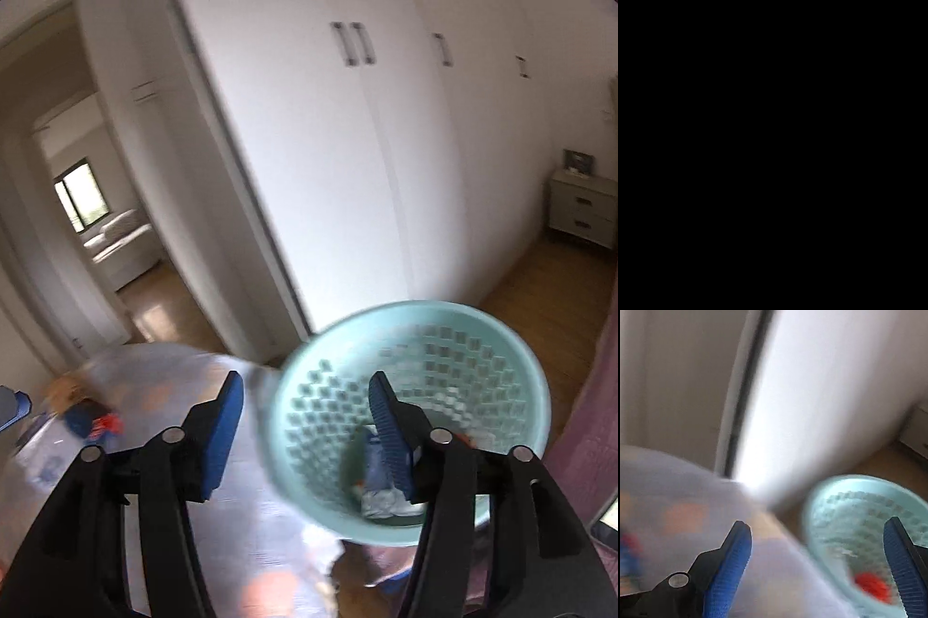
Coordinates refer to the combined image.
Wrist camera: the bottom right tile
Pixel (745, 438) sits 65.5 centimetres from the camera.
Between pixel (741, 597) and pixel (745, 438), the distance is 46.2 centimetres.
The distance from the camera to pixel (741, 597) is 23.1 centimetres.
